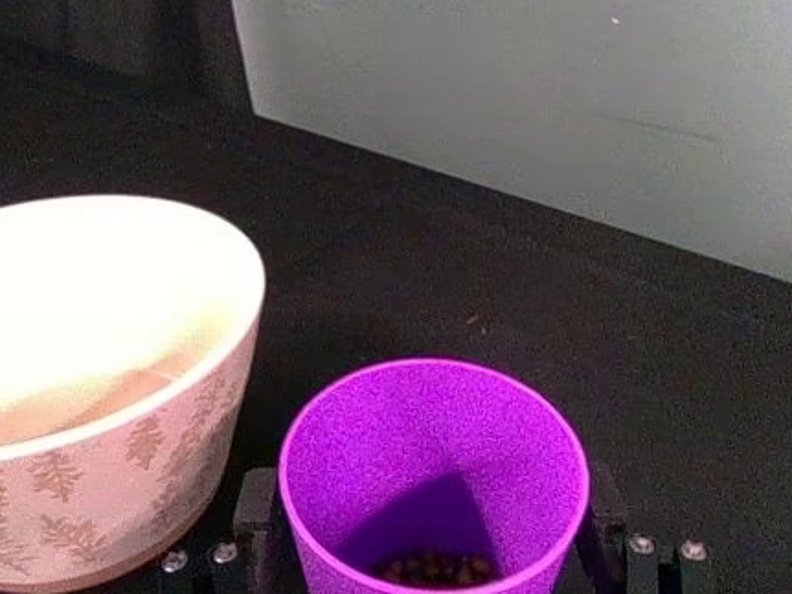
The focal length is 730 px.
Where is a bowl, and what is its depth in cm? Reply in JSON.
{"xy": [19, 379], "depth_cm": 26.8}
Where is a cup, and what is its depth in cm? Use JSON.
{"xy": [419, 453], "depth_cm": 16.4}
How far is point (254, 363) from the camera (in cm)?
31.3
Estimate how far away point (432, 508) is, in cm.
16.8
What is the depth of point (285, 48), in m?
0.916
